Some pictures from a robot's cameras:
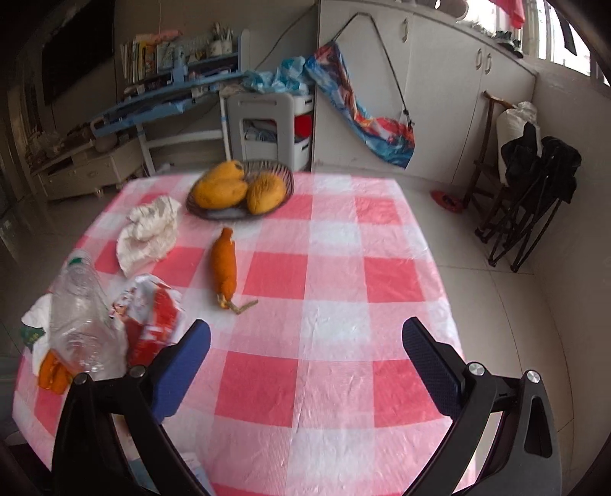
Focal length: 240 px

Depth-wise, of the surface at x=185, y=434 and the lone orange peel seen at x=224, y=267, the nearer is the surface at x=185, y=434.
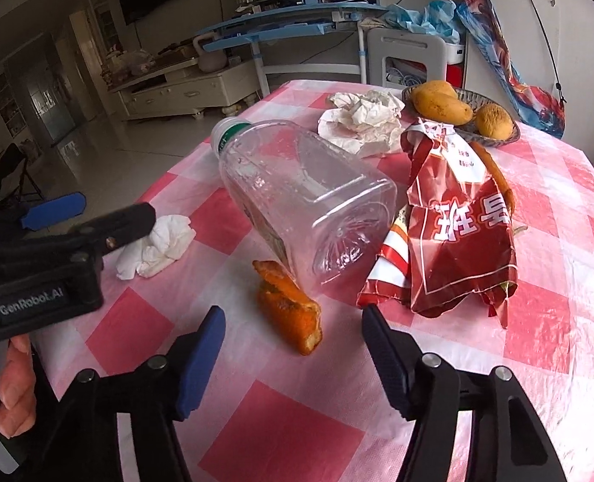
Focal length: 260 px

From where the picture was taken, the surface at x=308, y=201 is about 101 millimetres away.
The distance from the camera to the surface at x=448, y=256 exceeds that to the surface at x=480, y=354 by 27 millimetres.
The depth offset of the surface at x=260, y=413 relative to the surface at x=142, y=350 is -23 millimetres.
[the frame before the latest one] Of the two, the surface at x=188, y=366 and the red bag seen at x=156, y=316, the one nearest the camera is the surface at x=188, y=366.
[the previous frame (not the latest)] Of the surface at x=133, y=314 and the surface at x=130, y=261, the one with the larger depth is the surface at x=130, y=261.
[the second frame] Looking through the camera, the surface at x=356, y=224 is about 109 millimetres away.
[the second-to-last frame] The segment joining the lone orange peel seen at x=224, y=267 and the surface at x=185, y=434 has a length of 139 millimetres.
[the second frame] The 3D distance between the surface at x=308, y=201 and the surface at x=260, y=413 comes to 93 millimetres.
